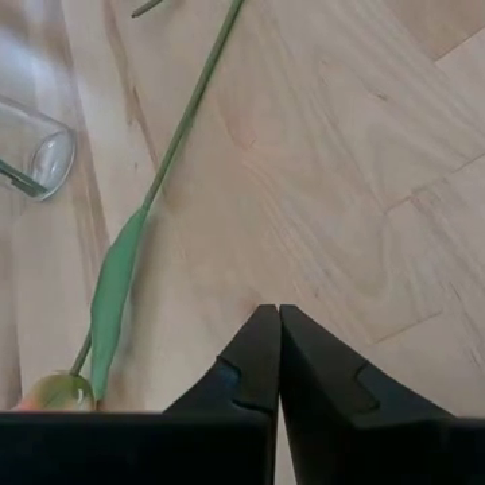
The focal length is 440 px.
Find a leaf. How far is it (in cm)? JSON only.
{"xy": [119, 264], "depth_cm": 23.0}
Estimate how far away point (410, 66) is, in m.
0.186
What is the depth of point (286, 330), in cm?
8.8
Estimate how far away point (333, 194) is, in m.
0.190
